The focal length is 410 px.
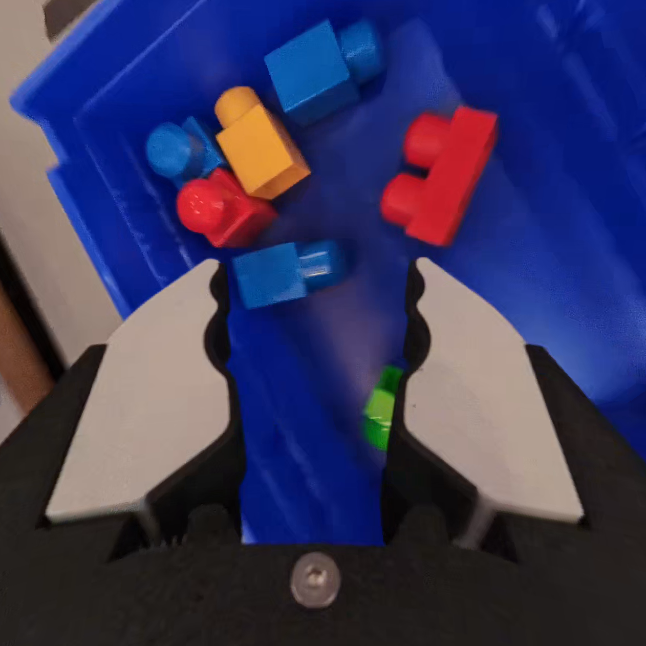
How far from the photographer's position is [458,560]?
53mm

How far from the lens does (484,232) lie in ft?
0.723

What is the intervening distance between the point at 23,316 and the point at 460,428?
38.7 centimetres

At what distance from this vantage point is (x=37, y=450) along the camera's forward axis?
2.75 inches

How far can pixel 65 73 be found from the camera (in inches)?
6.53

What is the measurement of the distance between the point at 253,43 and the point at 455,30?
105mm

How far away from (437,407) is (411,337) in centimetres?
3.1

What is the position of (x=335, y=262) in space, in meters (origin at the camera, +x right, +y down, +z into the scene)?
(0.007, -0.034, 0.221)

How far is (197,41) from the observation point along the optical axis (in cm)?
18.1

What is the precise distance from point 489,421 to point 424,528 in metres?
0.024

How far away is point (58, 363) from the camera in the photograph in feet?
1.128

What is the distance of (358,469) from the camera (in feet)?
0.875

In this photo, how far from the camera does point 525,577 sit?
5.2 cm

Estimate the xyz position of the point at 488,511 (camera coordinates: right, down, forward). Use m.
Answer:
(0.025, 0.027, 0.063)

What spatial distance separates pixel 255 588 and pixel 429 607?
0.066 feet

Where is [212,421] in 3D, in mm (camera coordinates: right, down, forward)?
(-19, 17, 74)

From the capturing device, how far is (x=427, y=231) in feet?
0.643
